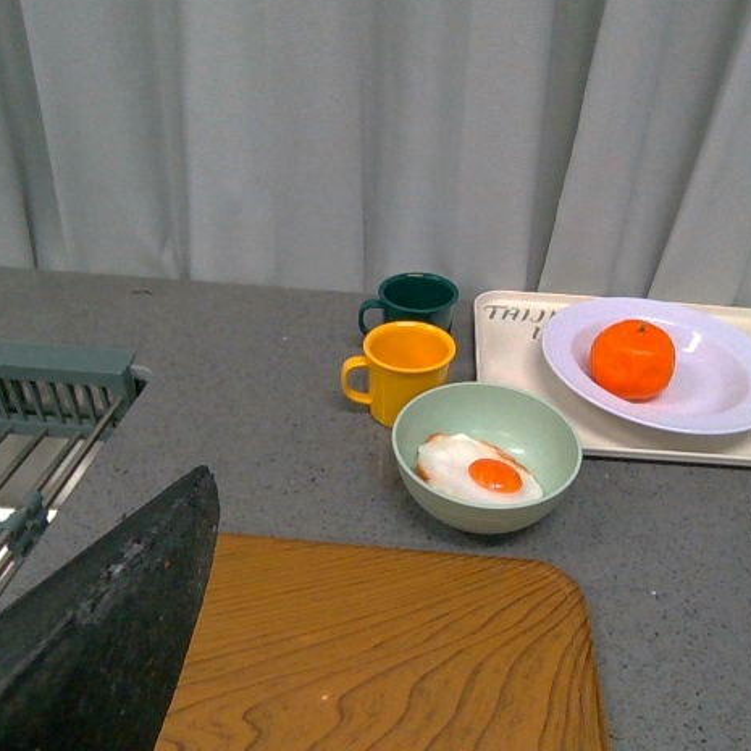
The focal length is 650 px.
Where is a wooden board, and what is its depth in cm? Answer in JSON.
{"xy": [343, 646], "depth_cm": 36.1}
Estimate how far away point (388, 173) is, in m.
0.684
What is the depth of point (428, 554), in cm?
42.2
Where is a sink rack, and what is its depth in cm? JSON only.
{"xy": [8, 419], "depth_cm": 63.3}
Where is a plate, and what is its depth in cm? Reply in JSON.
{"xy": [725, 388], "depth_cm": 62.0}
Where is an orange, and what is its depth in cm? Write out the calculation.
Location: (633, 351)
Endpoints: (592, 345), (673, 372)
Apparent span = √((673 - 592)² + (372 - 345)²) = 85 px
Physical span ≈ 7.4 cm
Depth = focal length × physical span / apparent span = 650 × 7.4 / 85 = 56.6 cm
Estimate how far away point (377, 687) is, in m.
0.342
